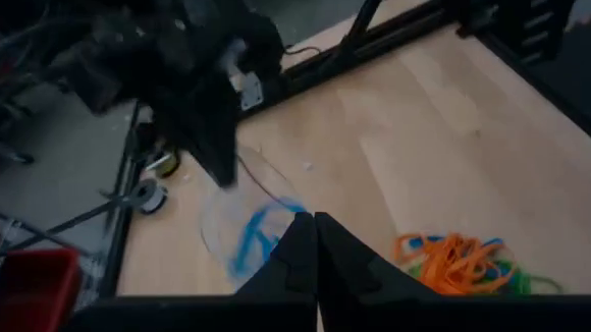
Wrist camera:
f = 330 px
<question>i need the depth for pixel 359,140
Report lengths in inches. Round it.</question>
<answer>21 in</answer>
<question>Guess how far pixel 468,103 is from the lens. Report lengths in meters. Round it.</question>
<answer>0.50 m</answer>
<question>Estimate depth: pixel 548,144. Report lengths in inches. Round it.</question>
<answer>16 in</answer>
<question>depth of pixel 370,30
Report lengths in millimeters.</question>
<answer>663 mm</answer>
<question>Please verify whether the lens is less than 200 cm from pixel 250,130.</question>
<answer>yep</answer>
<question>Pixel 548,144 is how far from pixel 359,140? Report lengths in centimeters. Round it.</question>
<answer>25 cm</answer>
